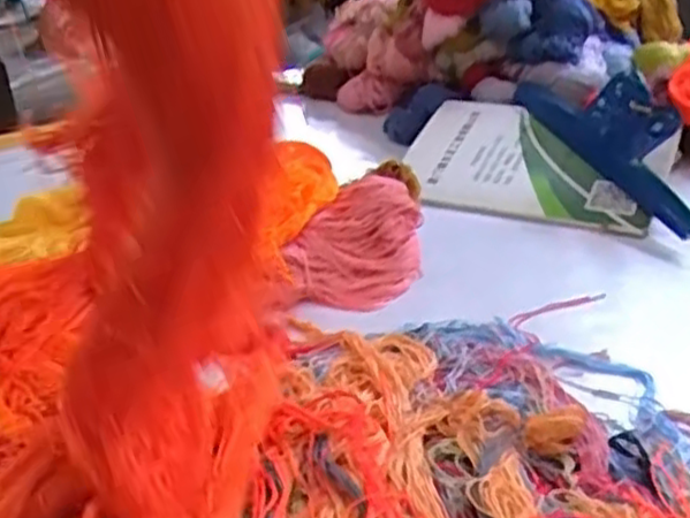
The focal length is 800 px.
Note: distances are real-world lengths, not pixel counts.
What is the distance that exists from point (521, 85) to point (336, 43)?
420 millimetres

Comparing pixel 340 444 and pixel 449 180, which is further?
pixel 449 180

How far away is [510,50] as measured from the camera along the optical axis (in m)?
1.16

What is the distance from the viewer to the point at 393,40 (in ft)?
4.16

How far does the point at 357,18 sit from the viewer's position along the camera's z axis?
4.552 ft

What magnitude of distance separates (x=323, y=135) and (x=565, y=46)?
43.3cm

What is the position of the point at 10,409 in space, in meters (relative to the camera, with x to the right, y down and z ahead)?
(-0.257, 0.116, 0.623)

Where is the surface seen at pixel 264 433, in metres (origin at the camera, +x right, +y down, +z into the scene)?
(-0.053, 0.114, 0.527)

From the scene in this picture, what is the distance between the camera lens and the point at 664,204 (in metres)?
0.83

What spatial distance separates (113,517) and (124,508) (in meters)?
0.01

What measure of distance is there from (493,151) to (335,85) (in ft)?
1.43

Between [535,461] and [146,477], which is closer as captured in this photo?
[146,477]

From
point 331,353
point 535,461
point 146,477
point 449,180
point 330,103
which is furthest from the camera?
point 330,103

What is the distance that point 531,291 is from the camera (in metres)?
0.74

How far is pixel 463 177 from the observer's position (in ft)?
3.19

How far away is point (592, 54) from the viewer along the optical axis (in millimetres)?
1121

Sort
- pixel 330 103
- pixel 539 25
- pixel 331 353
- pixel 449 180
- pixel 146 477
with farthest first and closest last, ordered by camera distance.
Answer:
1. pixel 330 103
2. pixel 539 25
3. pixel 449 180
4. pixel 331 353
5. pixel 146 477

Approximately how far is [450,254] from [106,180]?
0.36 metres

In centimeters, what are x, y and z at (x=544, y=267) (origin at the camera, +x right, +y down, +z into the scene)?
(19.5, 0.8, 78.3)

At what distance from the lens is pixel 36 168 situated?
132.6 centimetres

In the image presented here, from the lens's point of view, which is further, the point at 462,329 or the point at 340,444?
the point at 462,329

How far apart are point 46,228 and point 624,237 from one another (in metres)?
0.57

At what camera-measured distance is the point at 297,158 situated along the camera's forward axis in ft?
2.80
